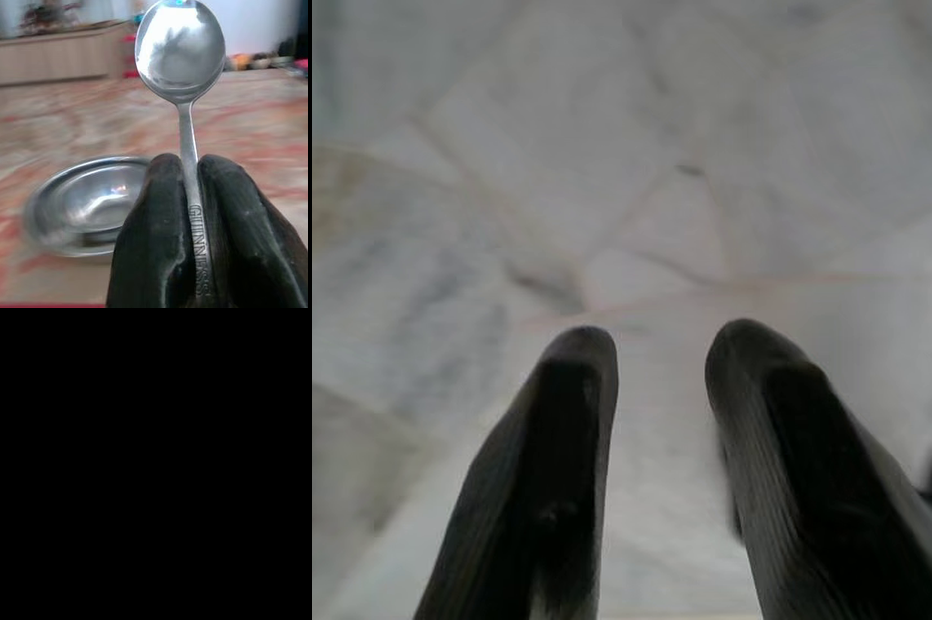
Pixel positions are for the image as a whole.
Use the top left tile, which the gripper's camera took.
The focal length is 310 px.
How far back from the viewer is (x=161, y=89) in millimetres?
133

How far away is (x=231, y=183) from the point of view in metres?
0.074

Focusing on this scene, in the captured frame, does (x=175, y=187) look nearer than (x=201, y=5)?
Yes

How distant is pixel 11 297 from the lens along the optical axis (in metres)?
0.272

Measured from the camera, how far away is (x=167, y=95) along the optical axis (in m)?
0.133

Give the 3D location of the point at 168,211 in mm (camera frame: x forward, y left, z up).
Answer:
(65, -3, -12)

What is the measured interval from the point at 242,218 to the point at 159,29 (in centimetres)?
10.2

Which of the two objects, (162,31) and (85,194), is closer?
(162,31)

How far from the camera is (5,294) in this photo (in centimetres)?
27.5

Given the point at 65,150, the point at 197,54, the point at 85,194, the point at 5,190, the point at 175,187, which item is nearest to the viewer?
the point at 175,187

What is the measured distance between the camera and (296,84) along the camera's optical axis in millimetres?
823

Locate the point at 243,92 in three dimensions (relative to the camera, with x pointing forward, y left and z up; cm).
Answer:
(79.3, -23.5, 16.0)

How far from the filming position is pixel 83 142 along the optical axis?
571mm

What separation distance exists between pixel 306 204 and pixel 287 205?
0.022 metres

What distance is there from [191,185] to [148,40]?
0.257 ft

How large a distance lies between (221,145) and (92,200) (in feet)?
0.792

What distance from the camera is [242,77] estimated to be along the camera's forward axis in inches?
35.97
